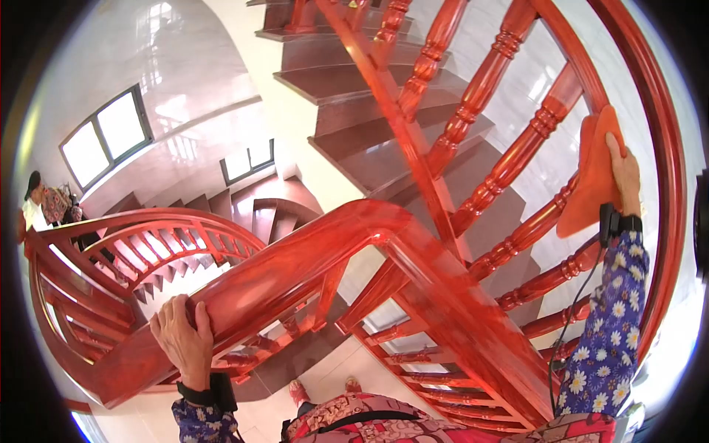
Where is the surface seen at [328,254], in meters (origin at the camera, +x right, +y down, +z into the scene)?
(-0.065, 0.047, 0.380)

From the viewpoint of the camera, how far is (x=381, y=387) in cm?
102.5

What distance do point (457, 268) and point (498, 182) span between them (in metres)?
0.202

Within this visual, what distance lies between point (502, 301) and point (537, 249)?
1.289 meters

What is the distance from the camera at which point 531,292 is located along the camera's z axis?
45.3 centimetres

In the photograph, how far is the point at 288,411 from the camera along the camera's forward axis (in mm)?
791

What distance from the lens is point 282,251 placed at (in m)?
0.356

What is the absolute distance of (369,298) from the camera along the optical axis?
0.677 meters

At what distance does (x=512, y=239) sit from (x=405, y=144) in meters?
0.350

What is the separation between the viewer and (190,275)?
5.948 ft

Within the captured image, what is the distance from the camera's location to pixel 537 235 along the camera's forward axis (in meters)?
0.392

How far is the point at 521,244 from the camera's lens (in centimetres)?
43.1

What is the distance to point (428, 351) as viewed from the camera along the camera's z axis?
628 millimetres

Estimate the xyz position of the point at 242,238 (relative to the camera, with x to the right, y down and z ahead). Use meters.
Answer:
(-1.385, 0.130, 2.289)

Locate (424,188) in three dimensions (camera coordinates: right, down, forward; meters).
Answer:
(0.147, -0.096, 0.562)

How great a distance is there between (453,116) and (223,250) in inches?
108.93

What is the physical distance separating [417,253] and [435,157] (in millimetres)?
238

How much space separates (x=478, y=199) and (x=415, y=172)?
171mm
